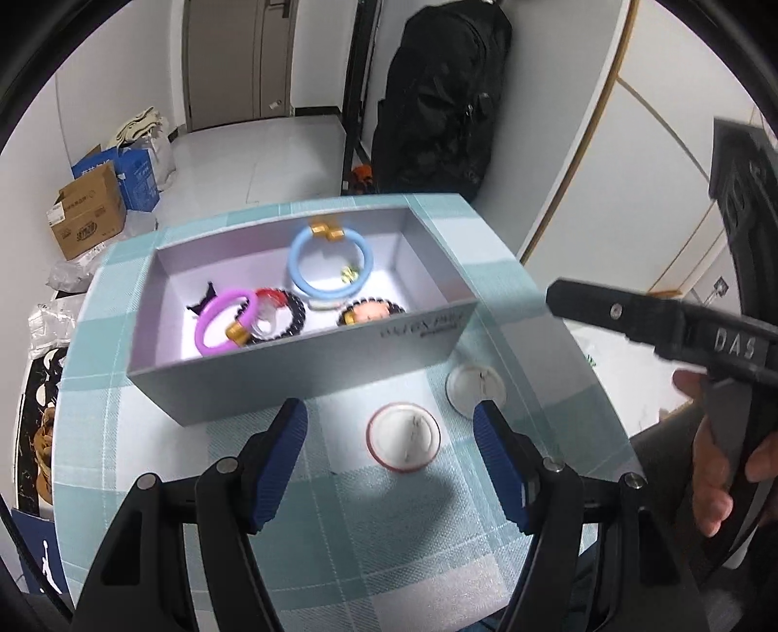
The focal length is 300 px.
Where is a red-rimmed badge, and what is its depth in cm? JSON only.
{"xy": [404, 436], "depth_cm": 16.4}
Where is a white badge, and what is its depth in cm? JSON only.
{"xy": [476, 385], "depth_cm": 19.0}
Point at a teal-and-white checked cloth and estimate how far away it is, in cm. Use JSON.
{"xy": [370, 544], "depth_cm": 12.5}
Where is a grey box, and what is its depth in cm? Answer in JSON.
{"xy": [292, 374], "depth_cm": 14.2}
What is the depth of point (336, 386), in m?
0.17
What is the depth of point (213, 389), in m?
0.13
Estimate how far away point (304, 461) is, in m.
0.15
